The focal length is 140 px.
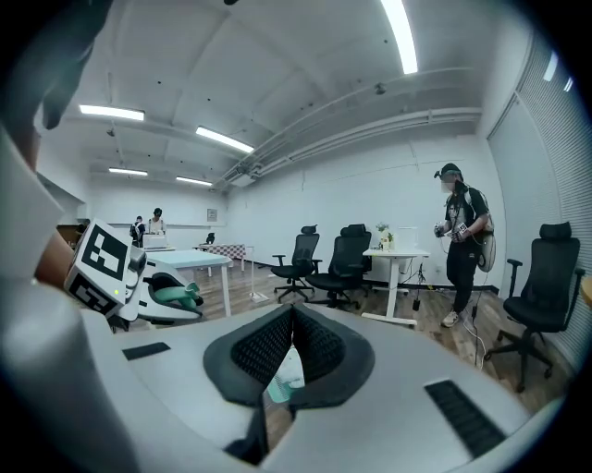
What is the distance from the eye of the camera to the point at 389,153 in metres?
2.092

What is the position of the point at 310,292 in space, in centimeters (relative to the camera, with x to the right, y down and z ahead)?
(25.9, 94.2, 216.3)

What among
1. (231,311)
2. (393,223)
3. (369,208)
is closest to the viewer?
(231,311)

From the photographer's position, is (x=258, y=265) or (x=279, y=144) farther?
(x=258, y=265)

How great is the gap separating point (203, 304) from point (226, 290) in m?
0.894

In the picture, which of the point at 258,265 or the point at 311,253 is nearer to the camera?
the point at 311,253

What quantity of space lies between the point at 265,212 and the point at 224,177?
1.804 metres

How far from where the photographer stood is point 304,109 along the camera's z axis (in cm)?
244.6

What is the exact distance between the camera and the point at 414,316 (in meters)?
1.134

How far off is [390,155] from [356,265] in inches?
89.49

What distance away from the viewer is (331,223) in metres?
2.852

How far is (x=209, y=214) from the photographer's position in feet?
17.204

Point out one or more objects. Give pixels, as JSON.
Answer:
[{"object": "dustpan", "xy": [285, 379]}]

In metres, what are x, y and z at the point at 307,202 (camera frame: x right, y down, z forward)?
(0.311, -0.752, 3.236)

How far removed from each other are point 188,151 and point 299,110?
3.147m

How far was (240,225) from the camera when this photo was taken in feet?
16.751

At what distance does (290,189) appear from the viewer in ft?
11.713

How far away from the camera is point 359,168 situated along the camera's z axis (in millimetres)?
2475
